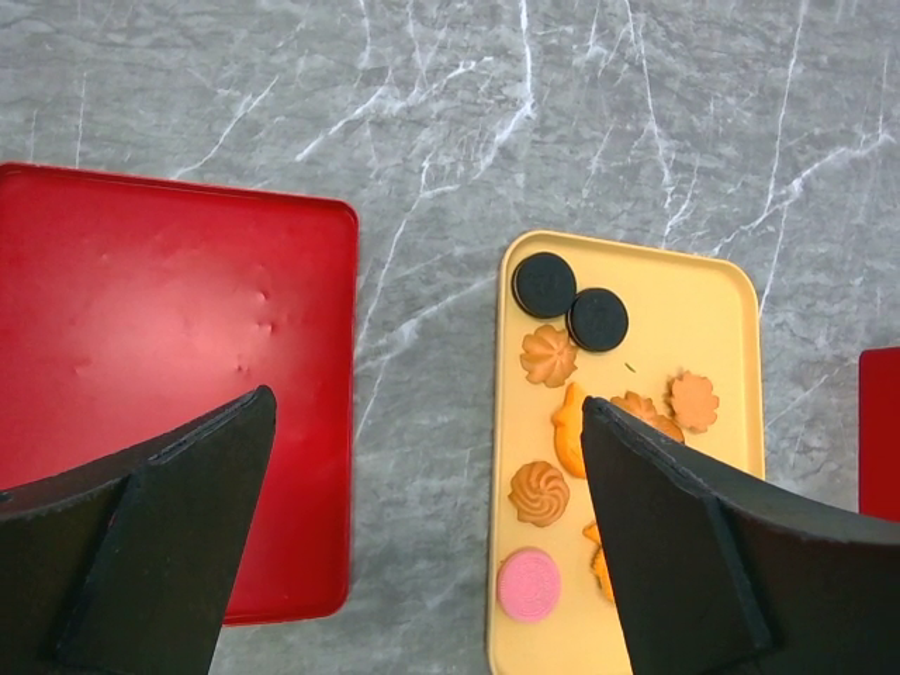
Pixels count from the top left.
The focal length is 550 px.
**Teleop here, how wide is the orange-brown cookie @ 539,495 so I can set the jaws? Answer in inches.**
I'd say 1.4 in.

